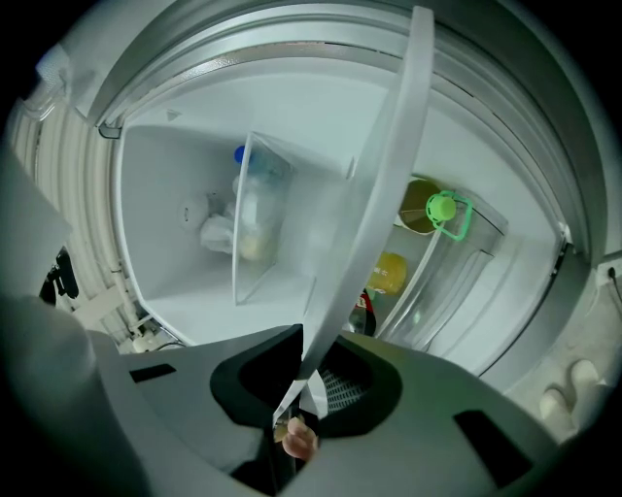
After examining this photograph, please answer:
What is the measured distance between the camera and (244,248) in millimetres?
425

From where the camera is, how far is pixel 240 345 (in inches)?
2.63

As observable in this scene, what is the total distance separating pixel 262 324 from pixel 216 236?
287 millimetres

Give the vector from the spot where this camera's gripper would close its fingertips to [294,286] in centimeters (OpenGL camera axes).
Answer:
(-4.9, -8.0, -40.9)

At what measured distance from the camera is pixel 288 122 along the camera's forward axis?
6.91 inches

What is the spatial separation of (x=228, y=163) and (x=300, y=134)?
34.7 centimetres

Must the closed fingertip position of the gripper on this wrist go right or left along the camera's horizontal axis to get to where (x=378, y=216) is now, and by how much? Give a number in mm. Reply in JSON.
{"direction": "right", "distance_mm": 32}

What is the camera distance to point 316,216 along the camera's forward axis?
527 millimetres

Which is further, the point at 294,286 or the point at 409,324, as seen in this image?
the point at 294,286

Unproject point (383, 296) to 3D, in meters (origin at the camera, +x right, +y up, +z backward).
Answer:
(0.188, -0.121, -0.348)

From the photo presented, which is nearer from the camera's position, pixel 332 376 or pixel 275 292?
pixel 332 376

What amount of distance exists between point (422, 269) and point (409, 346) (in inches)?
7.64

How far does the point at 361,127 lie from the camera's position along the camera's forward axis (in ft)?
0.483

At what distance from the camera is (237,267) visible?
327mm

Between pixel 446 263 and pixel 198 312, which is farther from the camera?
pixel 198 312

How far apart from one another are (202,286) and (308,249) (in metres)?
0.389

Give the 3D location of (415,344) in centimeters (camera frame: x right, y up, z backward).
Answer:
(24.2, -21.9, -26.3)

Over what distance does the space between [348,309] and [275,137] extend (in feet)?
1.004

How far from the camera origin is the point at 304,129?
0.190 meters

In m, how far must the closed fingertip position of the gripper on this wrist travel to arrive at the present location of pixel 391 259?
0.263

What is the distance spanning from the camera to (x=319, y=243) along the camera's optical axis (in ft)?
1.825

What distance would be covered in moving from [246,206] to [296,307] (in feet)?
1.040

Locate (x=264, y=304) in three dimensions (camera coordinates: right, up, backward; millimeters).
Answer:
(-133, -159, -403)

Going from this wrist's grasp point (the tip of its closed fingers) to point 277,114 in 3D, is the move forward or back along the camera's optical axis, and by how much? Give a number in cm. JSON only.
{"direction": "forward", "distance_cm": 4.8}

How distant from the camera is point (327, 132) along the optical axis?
0.186 metres

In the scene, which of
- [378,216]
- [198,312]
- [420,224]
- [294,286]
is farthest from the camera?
[294,286]

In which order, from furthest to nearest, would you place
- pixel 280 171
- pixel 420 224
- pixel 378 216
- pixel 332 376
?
pixel 280 171 → pixel 420 224 → pixel 332 376 → pixel 378 216
